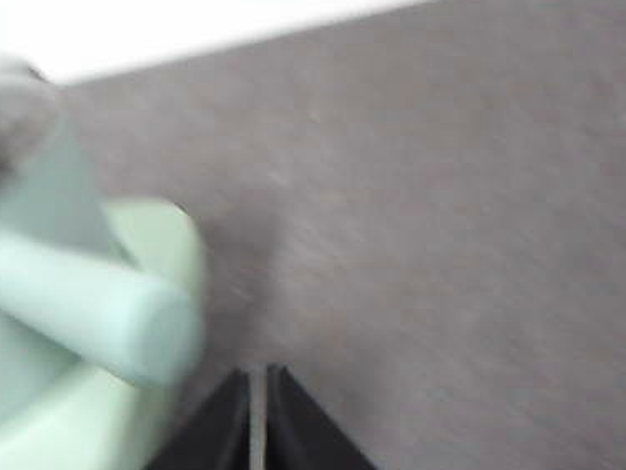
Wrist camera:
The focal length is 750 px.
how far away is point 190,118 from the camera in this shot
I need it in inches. 24.1 inches
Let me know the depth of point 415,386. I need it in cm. 31.8 centimeters
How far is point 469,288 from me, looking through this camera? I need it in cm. 36.0 centimeters
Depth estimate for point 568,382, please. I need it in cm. 30.2 centimeters
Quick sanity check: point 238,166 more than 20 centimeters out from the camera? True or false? true
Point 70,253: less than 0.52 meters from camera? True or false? true
